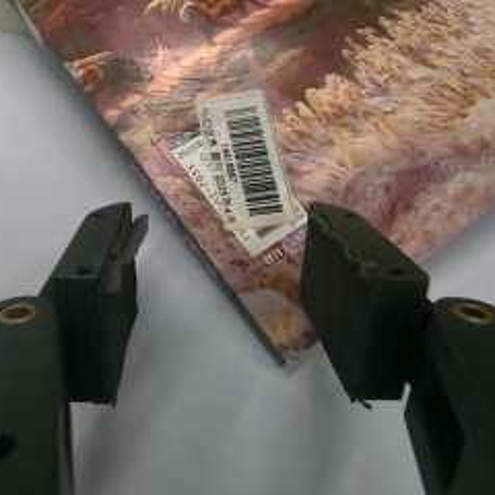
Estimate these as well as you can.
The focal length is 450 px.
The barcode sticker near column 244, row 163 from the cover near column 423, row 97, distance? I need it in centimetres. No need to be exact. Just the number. 6
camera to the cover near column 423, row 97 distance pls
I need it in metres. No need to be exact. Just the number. 0.12
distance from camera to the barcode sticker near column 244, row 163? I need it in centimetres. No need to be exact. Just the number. 11
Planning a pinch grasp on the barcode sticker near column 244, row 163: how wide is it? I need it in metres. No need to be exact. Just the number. 0.02
